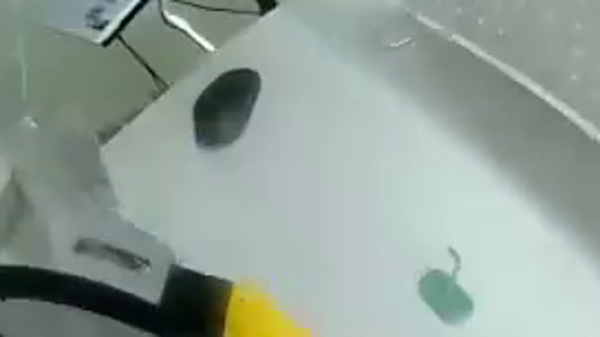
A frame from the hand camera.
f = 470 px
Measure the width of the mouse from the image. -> approximately 63 millimeters
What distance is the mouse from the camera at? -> approximately 480 millimeters
